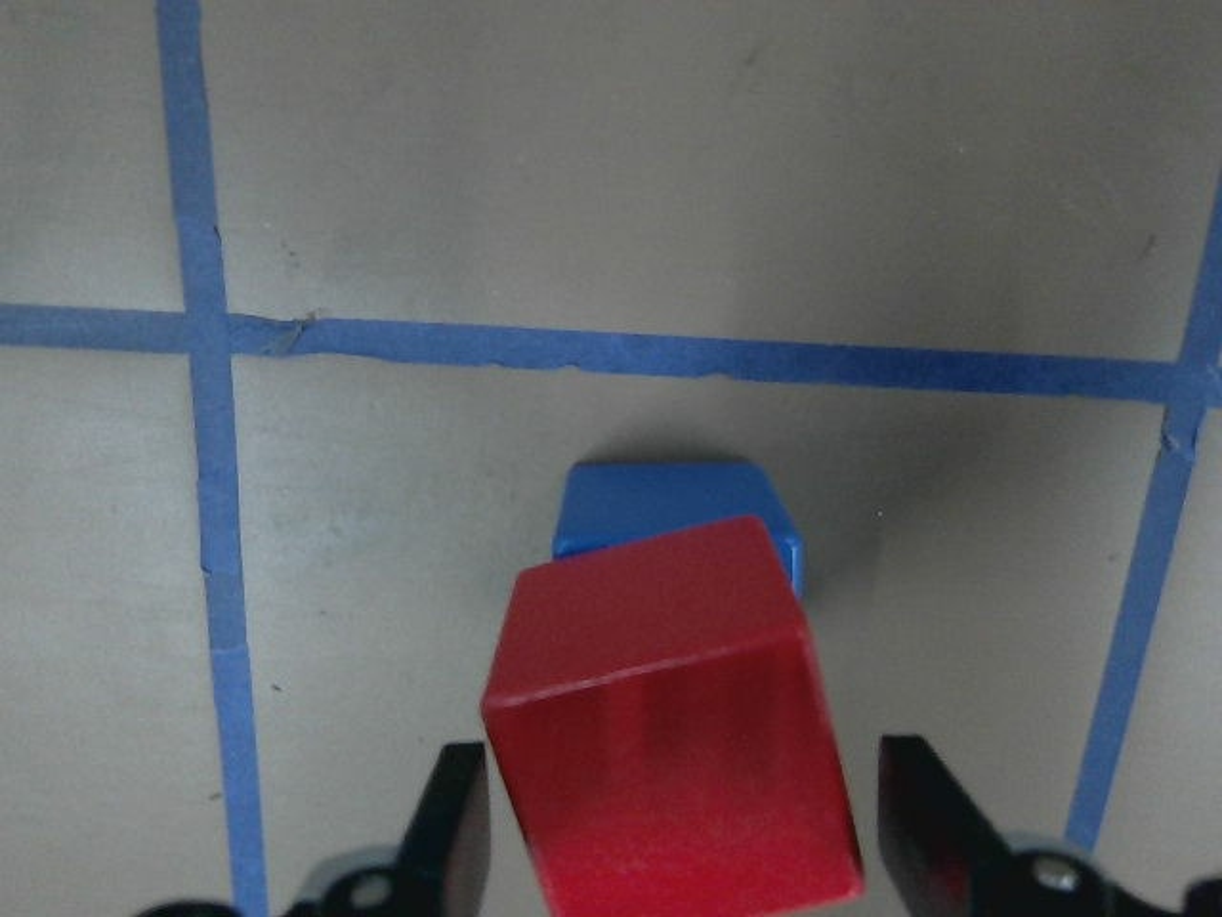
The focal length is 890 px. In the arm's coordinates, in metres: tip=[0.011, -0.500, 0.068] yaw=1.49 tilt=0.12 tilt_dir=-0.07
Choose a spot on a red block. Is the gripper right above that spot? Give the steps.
Red block: at (659, 725)
Where the gripper would land: (681, 780)
Offset right in the image ≈ -0.005 m
Offset up in the image ≈ 0.026 m
Image right, in the arm's axes = (cos(yaw), sin(yaw)) = (cos(1.49), sin(1.49)) = (0.081, 0.997)
Image up, in the arm's axes = (-sin(yaw), cos(yaw)) = (-0.997, 0.081)
Move = offset right * image right + offset up * image up = -0.005 * (0.081, 0.997) + 0.026 * (-0.997, 0.081) = (-0.026, -0.003) m
Goal = tip + move = (0.011, -0.500) + (-0.026, -0.003) = (-0.015, -0.503) m
Length of the move = sqrt((-0.026)^2 + (-0.003)^2) = 0.026 m
Lined up (within 0.02 m)? 0.026 >= 0.02, so no
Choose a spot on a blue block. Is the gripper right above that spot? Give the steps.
Blue block: at (617, 501)
Where the gripper would land: (681, 780)
Offset right in the image ≈ -0.011 m
Offset up in the image ≈ 0.041 m
Image right, in the arm's axes = (cos(yaw), sin(yaw)) = (cos(1.49), sin(1.49)) = (0.081, 0.997)
Image up, in the arm's axes = (-sin(yaw), cos(yaw)) = (-0.997, 0.081)
Move = offset right * image right + offset up * image up = -0.011 * (0.081, 0.997) + 0.041 * (-0.997, 0.081) = (-0.042, -0.008) m
Goal = tip + move = (0.011, -0.500) + (-0.042, -0.008) = (-0.031, -0.508) m
Length of the move = sqrt((-0.042)^2 + (-0.008)^2) = 0.043 m
Lined up (within 0.02 m)? 0.043 >= 0.02, so no
